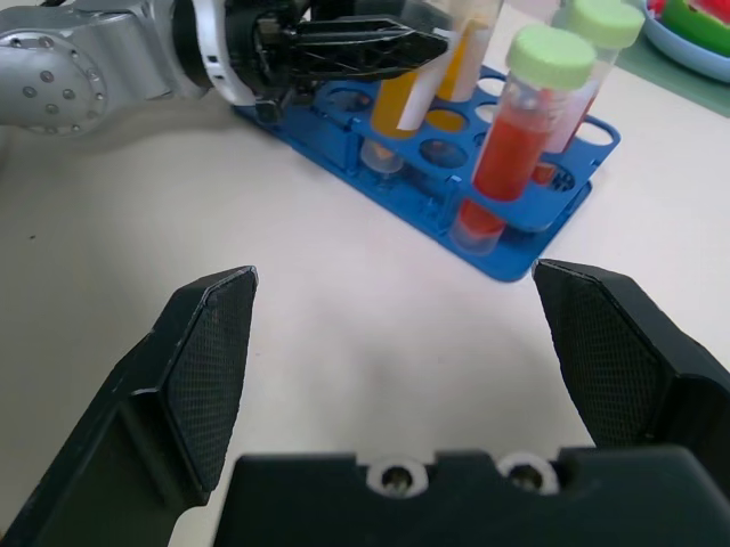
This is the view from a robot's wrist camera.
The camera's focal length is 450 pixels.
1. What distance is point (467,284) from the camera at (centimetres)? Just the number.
25
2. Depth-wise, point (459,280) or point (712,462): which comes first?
point (712,462)
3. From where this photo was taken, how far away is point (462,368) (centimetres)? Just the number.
22
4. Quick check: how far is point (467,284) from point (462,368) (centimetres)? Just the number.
5
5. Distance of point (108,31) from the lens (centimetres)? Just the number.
22
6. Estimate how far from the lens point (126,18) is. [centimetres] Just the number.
22
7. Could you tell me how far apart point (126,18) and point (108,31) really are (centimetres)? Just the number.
1
